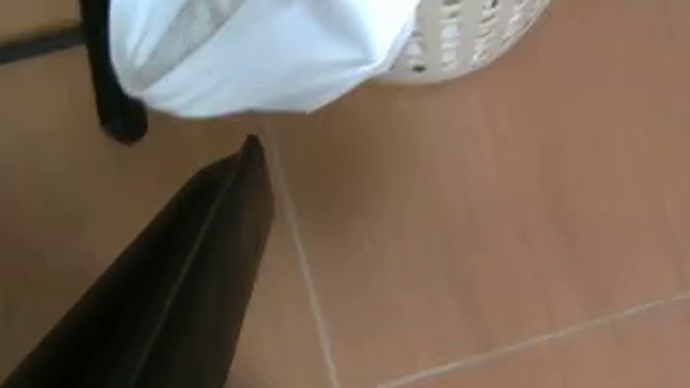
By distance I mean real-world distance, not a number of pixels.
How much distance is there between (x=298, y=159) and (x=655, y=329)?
0.42 m

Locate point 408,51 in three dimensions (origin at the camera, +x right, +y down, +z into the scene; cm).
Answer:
(5.9, -13.0, 65.9)

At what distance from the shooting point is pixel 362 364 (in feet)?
2.43

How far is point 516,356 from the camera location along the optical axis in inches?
28.20

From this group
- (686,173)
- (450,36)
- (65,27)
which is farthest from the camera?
(65,27)

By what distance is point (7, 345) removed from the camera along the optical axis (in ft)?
2.64

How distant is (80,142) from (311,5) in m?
0.46

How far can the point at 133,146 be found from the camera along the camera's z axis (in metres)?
0.83

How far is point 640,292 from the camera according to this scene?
0.71m

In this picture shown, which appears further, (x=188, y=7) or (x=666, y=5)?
(x=666, y=5)

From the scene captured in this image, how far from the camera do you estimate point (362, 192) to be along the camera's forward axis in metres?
0.78

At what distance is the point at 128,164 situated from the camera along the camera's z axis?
2.721 ft

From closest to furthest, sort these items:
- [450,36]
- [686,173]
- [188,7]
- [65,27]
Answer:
[188,7] → [450,36] → [686,173] → [65,27]

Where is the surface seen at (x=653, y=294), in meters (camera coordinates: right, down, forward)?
(0.320, 0.104, 0.708)

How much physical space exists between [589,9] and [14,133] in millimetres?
649

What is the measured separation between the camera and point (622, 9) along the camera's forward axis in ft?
2.56

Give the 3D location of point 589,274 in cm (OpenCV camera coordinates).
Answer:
(25.5, 8.4, 72.4)

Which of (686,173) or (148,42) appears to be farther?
(686,173)

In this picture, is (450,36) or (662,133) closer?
(450,36)

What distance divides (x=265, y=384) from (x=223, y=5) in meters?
0.41

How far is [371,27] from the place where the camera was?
479 millimetres

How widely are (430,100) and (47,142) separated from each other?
16.46 inches

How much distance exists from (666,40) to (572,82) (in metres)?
0.12
